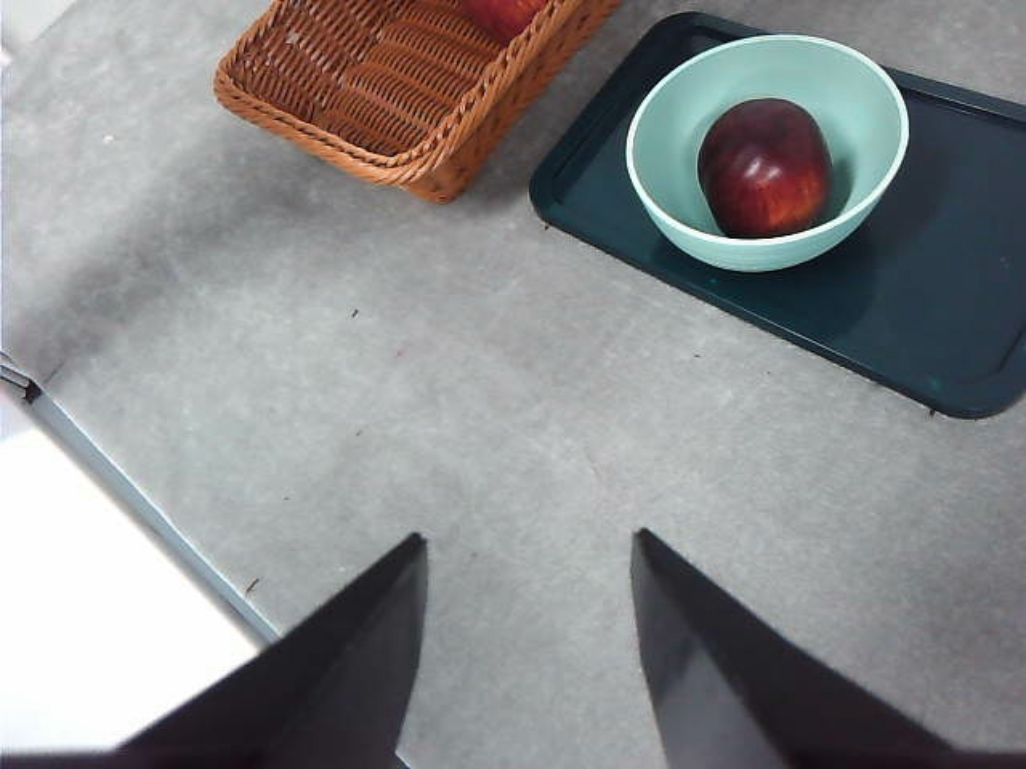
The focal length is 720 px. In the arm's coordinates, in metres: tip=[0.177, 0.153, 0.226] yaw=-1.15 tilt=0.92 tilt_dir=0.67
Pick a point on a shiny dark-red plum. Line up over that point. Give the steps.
Shiny dark-red plum: at (765, 165)
Where the gripper would land: (680, 692)
Error right in the image: about 0.064 m
Error up in the image: about 0.205 m
Image right, in the arm's axes = (cos(yaw), sin(yaw)) = (cos(-1.15), sin(-1.15)) = (0.408, -0.913)
Image up, in the arm's axes = (-sin(yaw), cos(yaw)) = (0.913, 0.408)
Move = error right * image right + error up * image up = 0.064 * (0.408, -0.913) + 0.205 * (0.913, 0.408) = (0.213, 0.025) m
New position = tip + move = (0.177, 0.153) + (0.213, 0.025) = (0.390, 0.178) m
Distance to move = sqrt(0.213^2 + 0.025^2) = 0.214 m
Lined up already (within 0.02 m)? 0.214 >= 0.02, so no
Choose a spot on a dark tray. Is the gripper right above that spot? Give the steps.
Dark tray: at (938, 345)
Where the gripper would land: (680, 692)
Error right in the image: about 0.127 m
Error up in the image: about 0.138 m
Image right, in the arm's axes = (cos(yaw), sin(yaw)) = (cos(-1.15), sin(-1.15)) = (0.408, -0.913)
Image up, in the arm's axes = (-sin(yaw), cos(yaw)) = (0.913, 0.408)
Move = error right * image right + error up * image up = 0.127 * (0.408, -0.913) + 0.138 * (0.913, 0.408) = (0.178, -0.060) m
New position = tip + move = (0.177, 0.153) + (0.178, -0.060) = (0.355, 0.093) m
Distance to move = sqrt(0.178^2 + (-0.060)^2) = 0.188 m
Lined up (within 0.02 m)? 0.188 >= 0.02, so no
